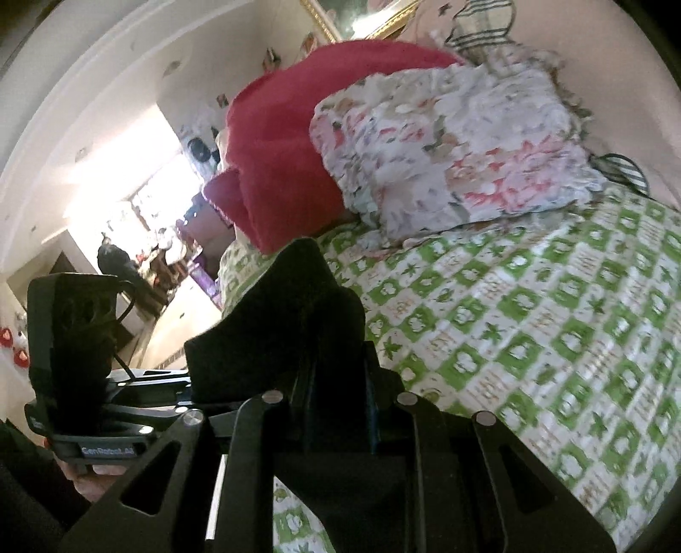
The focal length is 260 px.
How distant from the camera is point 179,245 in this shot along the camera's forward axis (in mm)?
3865

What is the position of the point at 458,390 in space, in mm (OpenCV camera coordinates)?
(116, 107, 219)

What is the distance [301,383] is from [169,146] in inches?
181.02

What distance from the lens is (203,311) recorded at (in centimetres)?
261.8

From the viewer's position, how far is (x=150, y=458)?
45mm

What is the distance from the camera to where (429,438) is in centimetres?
6.2

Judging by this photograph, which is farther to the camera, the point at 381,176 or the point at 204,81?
the point at 204,81

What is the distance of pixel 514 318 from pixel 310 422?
9.95 inches

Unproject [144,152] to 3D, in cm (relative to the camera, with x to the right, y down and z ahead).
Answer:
(-300.2, -198.8, 287.3)

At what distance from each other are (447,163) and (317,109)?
20.8 centimetres

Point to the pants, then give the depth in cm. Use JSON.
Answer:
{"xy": [281, 323], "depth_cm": 12.0}

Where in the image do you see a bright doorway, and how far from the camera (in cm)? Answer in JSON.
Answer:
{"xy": [141, 204], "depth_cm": 371.3}

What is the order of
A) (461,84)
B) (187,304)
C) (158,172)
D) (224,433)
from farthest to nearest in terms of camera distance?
(158,172) > (187,304) > (461,84) > (224,433)

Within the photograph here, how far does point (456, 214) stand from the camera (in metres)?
0.328

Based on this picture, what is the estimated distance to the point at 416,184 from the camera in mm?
343

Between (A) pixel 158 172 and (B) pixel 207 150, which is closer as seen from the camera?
(B) pixel 207 150

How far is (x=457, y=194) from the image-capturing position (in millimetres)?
316

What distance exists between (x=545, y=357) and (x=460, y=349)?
3.68 inches

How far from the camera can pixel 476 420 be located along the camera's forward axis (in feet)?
0.225
